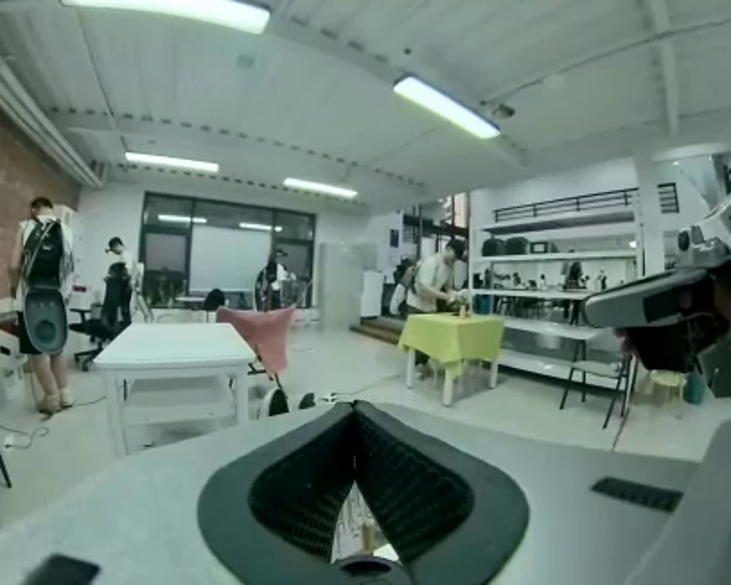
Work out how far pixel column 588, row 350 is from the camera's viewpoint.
215 cm.

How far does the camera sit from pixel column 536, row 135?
267 cm.

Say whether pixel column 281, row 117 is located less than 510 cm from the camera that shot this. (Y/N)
Y.

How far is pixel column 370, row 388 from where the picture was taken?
269 cm.

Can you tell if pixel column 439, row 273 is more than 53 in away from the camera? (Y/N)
Y.

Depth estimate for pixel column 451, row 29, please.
137 cm.

